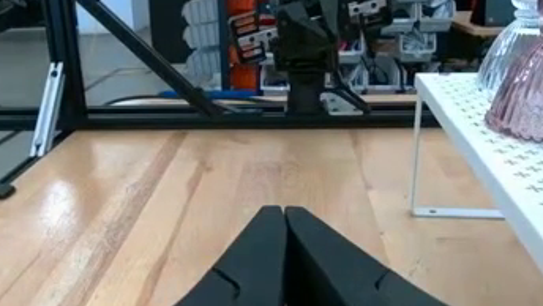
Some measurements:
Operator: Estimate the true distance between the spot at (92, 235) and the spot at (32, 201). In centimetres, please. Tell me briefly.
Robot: Approximately 12.2 centimetres.
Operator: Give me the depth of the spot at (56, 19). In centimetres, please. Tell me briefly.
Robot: About 71.8 centimetres.
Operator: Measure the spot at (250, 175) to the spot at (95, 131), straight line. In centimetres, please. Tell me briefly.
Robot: Around 30.8 centimetres.
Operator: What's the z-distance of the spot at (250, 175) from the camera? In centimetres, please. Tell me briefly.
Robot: About 60.9 centimetres from the camera.
